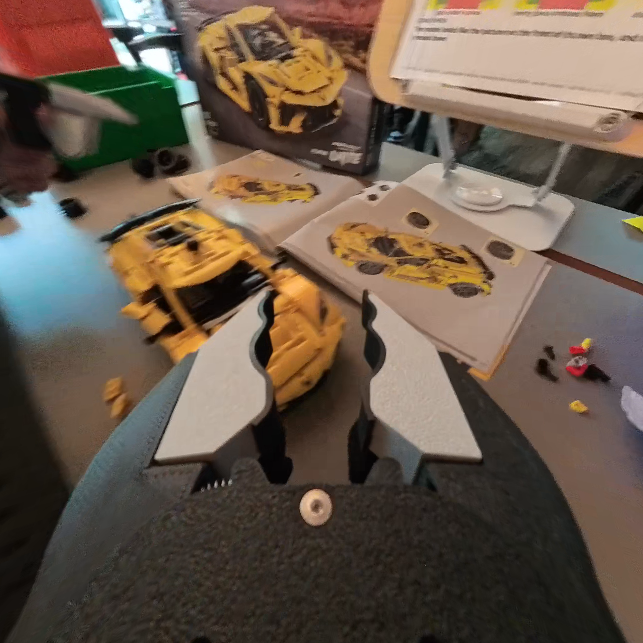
The depth at the spot at (299, 426) is 20.6 centimeters.
In this image, the depth of the spot at (581, 5) is roughly 21.5 centimeters.
Between the spot at (432, 111) and the spot at (147, 434), the one more in the foreground is the spot at (147, 434).
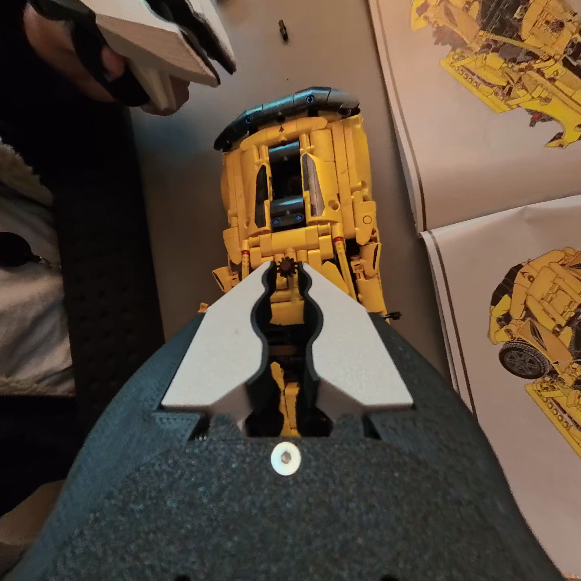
The depth at the spot at (257, 428) is 19.1 centimeters.
In this image, the depth of the spot at (123, 94) is roughly 17.2 centimeters.
Between the spot at (273, 398) and the spot at (131, 365), the one more in the foreground is the spot at (273, 398).
